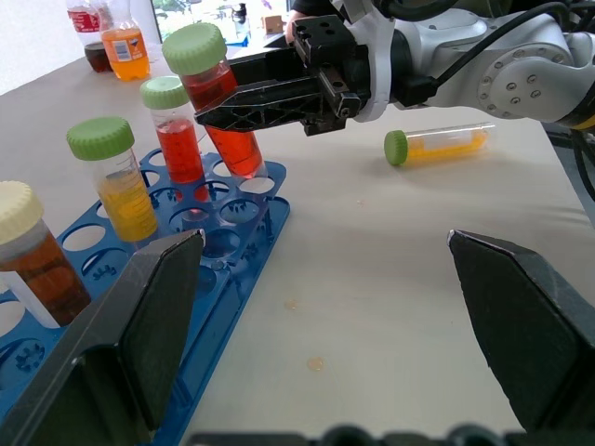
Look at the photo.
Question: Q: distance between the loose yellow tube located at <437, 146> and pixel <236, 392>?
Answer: about 30.1 centimeters

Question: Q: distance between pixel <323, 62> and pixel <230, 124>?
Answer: about 6.7 centimeters

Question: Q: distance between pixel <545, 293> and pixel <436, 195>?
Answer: about 29.1 centimeters

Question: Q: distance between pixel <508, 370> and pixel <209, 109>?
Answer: about 20.1 centimeters

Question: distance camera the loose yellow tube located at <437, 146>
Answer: about 37.6 centimeters

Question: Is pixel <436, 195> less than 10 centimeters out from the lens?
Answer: no

